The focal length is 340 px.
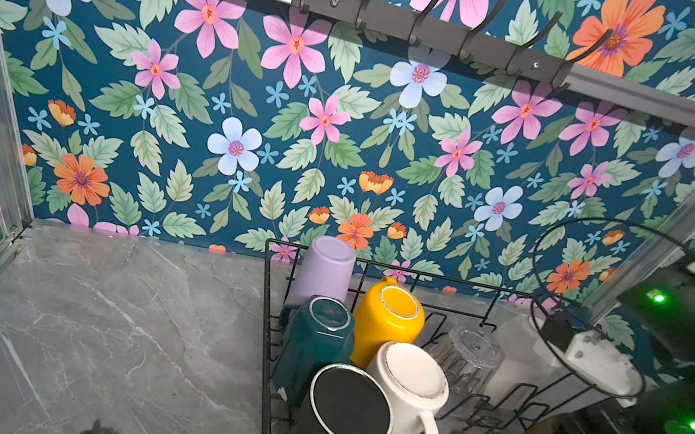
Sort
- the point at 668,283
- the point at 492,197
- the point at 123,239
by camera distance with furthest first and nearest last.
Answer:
the point at 492,197
the point at 123,239
the point at 668,283

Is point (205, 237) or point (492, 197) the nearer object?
point (205, 237)

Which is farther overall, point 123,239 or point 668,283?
point 123,239

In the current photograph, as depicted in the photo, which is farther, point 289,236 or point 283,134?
point 289,236

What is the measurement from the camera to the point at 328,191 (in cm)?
63.0

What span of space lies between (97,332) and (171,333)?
0.309 feet

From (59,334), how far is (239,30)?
0.446 m

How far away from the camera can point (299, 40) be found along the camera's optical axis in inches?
19.94

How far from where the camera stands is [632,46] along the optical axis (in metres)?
0.621

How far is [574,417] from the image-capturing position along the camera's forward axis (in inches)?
13.77

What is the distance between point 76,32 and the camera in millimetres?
425

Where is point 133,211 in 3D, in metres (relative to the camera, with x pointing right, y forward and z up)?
(-0.382, 0.553, 0.011)

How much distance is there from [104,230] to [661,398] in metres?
0.746

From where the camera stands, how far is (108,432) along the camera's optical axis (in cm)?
29.7

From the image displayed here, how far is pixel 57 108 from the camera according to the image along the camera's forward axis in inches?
17.96

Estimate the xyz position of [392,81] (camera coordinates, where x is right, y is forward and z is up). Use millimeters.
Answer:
(60, 568, 189)

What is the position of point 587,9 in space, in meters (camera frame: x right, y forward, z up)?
(0.313, 0.580, 0.258)

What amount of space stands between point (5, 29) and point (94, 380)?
454mm

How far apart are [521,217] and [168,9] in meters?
0.692

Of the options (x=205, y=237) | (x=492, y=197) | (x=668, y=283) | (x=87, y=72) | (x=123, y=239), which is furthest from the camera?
(x=492, y=197)

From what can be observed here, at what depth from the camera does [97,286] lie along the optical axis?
43.3cm

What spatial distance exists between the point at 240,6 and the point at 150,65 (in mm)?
148

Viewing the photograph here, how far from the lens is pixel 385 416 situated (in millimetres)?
313
